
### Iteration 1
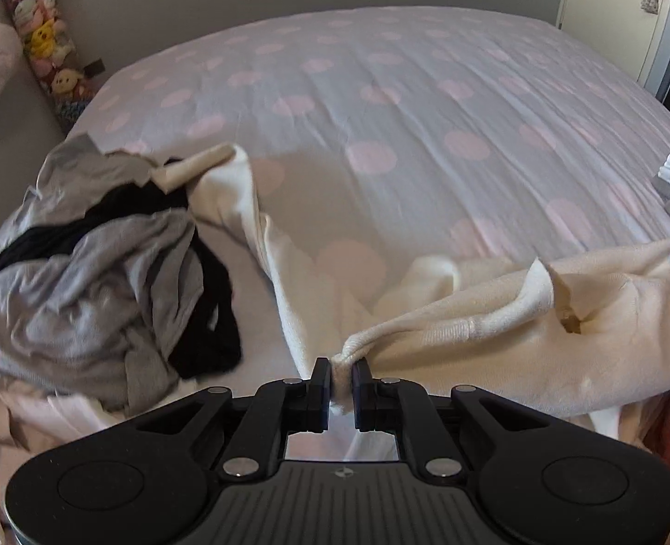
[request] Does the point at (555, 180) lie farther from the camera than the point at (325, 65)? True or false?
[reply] False.

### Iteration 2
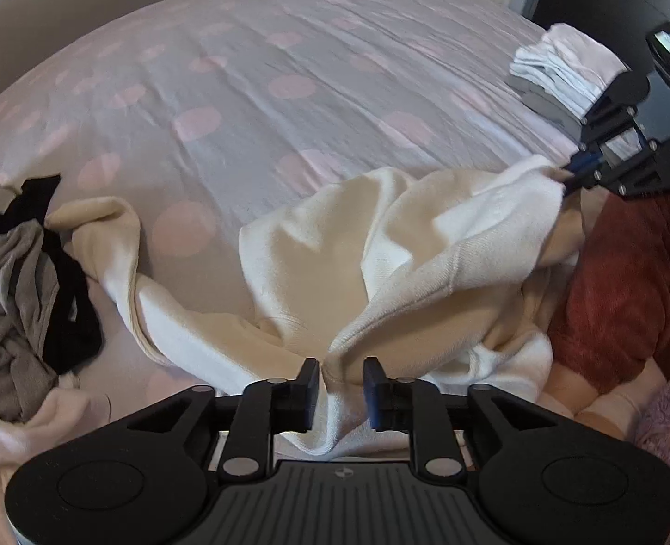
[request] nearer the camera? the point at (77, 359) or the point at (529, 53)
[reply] The point at (77, 359).
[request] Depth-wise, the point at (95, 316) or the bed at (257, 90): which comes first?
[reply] The point at (95, 316).
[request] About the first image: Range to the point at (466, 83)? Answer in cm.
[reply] 57.1 centimetres.

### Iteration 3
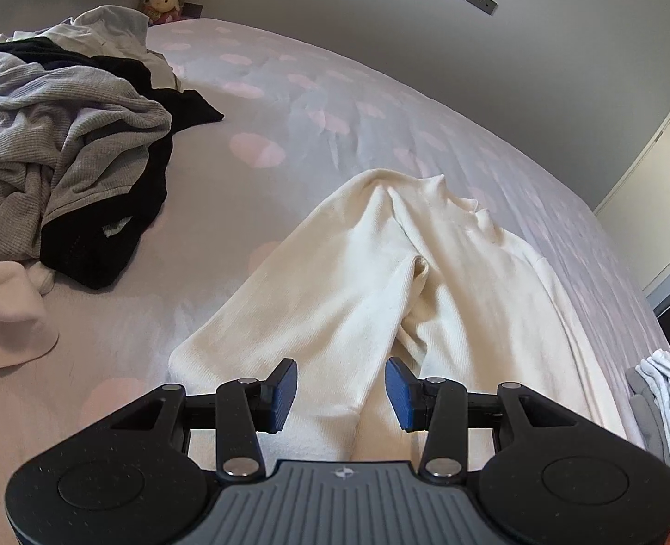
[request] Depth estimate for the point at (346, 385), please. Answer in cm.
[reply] 23.2 centimetres.

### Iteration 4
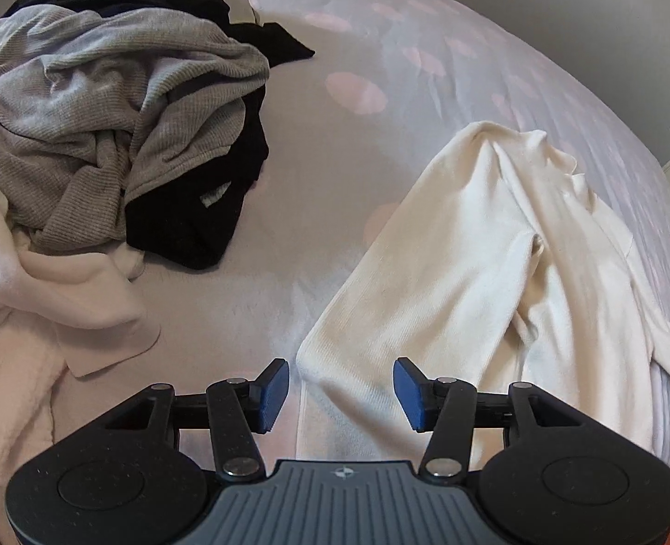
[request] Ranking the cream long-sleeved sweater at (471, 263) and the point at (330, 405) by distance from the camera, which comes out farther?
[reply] The cream long-sleeved sweater at (471, 263).
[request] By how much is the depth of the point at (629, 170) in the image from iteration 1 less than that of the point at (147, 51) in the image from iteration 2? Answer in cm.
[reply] 11.9 centimetres.
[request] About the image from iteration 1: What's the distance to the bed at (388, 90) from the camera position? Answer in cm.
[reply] 55.5 centimetres.

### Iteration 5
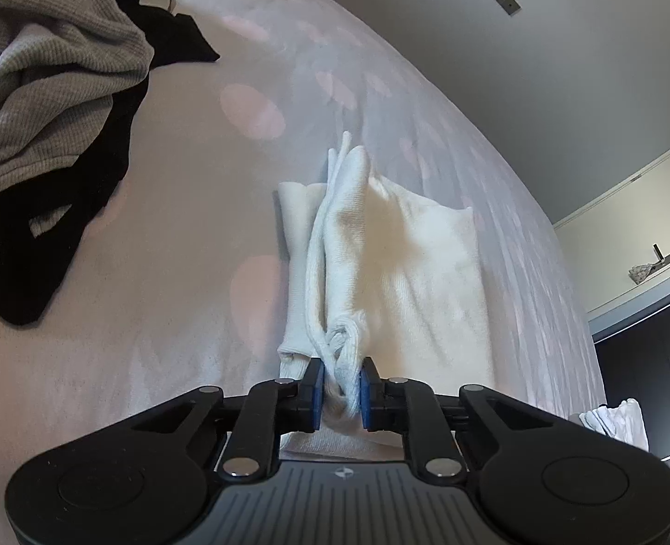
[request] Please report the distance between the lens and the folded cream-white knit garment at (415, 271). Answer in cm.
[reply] 26.9 centimetres.
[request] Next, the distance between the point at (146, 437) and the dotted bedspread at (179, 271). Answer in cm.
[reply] 13.3 centimetres.
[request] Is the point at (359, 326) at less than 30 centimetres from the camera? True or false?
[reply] True.
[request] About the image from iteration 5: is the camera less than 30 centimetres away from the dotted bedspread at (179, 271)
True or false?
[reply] True.
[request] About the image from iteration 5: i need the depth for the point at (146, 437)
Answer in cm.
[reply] 6.2 centimetres.

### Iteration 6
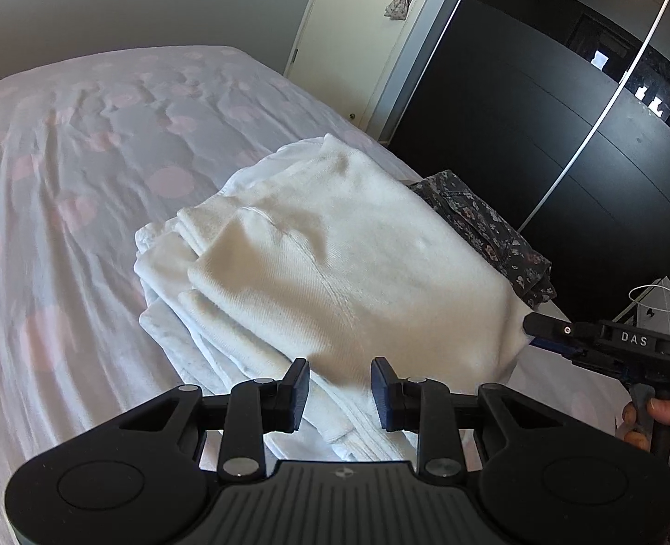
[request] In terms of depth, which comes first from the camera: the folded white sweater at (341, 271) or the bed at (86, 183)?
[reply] The folded white sweater.
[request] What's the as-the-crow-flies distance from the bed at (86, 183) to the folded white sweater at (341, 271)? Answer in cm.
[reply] 41.0 centimetres.
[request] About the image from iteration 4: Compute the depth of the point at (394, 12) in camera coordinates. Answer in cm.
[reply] 51.9 centimetres.
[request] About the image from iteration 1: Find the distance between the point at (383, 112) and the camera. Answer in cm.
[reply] 51.1 centimetres.
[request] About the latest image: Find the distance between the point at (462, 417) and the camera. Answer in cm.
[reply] 9.1 centimetres.
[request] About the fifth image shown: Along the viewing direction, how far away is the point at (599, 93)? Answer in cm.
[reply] 145.2 centimetres.
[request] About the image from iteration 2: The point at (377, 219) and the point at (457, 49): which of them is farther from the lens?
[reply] The point at (457, 49).
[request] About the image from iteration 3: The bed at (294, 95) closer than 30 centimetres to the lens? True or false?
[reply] False.
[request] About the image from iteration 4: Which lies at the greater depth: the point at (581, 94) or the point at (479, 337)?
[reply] The point at (581, 94).
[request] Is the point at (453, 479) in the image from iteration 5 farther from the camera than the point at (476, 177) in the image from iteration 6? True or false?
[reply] False.
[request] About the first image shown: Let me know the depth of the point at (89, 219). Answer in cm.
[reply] 29.3 centimetres.
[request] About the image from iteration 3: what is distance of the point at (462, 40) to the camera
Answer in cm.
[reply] 149.8 centimetres.
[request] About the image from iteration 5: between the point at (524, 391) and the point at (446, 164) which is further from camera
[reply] The point at (446, 164).
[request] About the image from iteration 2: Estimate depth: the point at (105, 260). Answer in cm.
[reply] 29.5 centimetres.
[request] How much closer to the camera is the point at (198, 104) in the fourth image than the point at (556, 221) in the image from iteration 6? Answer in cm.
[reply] 112.4 centimetres.
